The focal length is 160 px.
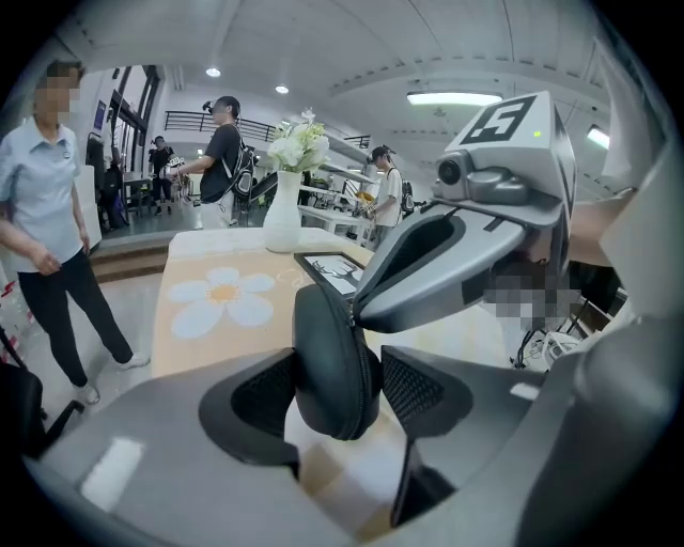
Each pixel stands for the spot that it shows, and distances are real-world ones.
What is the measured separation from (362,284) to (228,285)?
0.803 ft

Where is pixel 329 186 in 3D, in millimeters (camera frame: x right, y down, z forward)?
(-145, -1492, 2662)

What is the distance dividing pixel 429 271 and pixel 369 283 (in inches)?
1.46

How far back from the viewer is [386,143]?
3331 millimetres

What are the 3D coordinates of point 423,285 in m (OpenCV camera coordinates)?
(0.042, 0.008, 0.073)

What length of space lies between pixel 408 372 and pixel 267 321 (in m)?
0.181

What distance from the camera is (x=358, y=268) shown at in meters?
0.400

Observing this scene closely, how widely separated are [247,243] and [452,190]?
0.475 meters

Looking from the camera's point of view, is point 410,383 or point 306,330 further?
point 306,330

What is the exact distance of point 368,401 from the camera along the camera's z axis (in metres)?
0.085

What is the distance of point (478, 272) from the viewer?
0.198 feet

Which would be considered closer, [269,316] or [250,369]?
[250,369]

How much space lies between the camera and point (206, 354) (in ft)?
0.432

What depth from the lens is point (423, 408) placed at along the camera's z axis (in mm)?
63

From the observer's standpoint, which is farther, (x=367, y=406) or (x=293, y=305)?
(x=293, y=305)

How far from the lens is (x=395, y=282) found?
0.087m

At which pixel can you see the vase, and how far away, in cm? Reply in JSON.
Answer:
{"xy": [281, 219], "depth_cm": 37.1}

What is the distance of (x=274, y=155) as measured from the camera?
0.274 metres
